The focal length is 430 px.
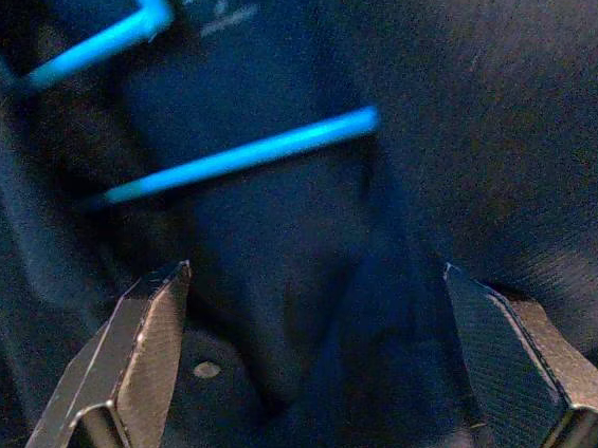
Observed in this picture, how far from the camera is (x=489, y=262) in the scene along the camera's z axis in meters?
0.09

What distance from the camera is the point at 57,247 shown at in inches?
4.28

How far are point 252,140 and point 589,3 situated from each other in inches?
3.08

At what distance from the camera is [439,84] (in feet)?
0.25

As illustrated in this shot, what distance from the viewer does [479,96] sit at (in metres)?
0.08

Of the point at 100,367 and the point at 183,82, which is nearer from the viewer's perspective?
the point at 100,367

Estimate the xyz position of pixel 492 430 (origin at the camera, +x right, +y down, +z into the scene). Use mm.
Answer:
(38, 41, 85)

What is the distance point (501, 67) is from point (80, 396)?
0.09 meters

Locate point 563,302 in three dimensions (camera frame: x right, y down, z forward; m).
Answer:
(0.058, 0.017, 0.096)

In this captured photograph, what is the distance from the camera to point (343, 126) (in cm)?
10.3

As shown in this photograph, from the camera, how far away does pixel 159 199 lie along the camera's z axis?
0.394 feet

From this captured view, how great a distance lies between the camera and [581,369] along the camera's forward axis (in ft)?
0.24

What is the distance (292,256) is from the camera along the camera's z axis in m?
0.14

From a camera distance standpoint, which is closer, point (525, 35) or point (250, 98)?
point (525, 35)

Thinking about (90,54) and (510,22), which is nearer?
(510,22)

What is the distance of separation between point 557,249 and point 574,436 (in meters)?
0.04

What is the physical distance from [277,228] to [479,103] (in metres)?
0.07

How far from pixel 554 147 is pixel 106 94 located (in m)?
0.10

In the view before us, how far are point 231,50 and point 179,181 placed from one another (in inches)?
1.65

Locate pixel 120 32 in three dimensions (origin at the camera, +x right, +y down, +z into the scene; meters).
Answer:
(-0.047, -0.050, 0.108)

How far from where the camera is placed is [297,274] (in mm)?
142
